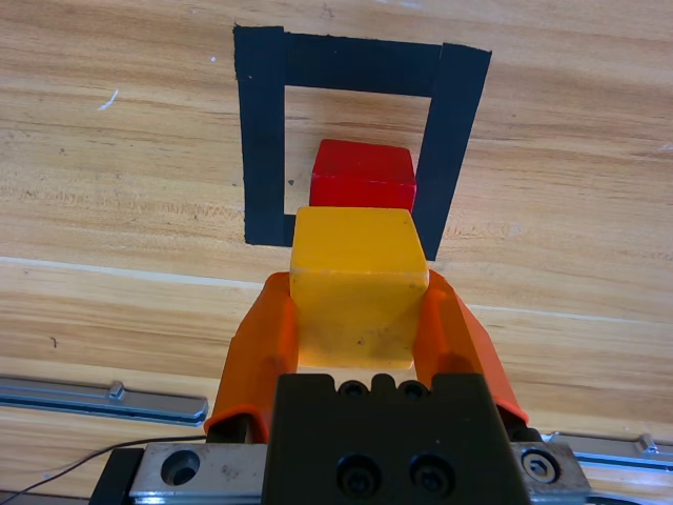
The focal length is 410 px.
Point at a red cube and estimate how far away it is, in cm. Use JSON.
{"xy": [355, 174], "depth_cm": 15.6}
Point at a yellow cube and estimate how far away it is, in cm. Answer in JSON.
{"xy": [359, 268], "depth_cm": 12.3}
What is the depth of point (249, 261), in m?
0.23
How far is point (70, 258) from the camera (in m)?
0.23
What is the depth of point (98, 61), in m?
0.17
